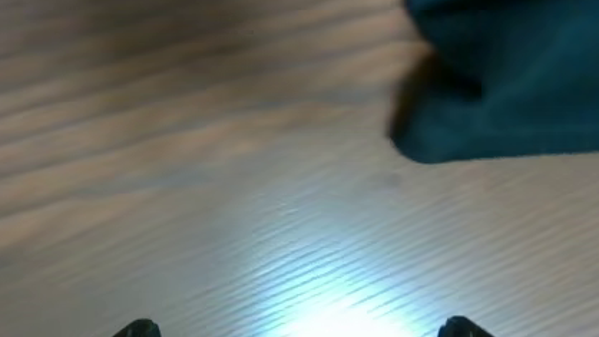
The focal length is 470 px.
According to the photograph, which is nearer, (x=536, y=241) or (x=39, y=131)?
(x=39, y=131)

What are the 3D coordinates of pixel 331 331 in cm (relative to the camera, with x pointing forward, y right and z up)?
(21.1, 1.5, -7.4)

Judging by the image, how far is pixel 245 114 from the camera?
7.86 inches

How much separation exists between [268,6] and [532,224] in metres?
0.16

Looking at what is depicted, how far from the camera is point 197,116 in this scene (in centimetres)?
19.7

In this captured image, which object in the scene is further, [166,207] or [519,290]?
[519,290]

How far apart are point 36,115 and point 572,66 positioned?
0.24 meters

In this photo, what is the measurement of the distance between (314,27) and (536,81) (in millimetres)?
106

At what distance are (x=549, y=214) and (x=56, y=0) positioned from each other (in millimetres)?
236

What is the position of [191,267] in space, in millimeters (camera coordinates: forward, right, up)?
(202, -47, -43)

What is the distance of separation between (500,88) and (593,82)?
0.156 ft

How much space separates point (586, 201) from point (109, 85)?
8.82 inches

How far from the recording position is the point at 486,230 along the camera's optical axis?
216mm

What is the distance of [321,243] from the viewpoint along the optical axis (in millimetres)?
207

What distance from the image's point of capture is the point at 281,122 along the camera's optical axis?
0.20m

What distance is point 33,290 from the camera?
19.4 centimetres

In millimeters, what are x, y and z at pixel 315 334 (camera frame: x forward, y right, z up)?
(210, 8, -76)

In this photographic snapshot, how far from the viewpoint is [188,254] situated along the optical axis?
201 mm

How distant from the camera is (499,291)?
219 mm

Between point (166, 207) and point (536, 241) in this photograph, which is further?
point (536, 241)

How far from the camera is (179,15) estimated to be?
19.4 centimetres
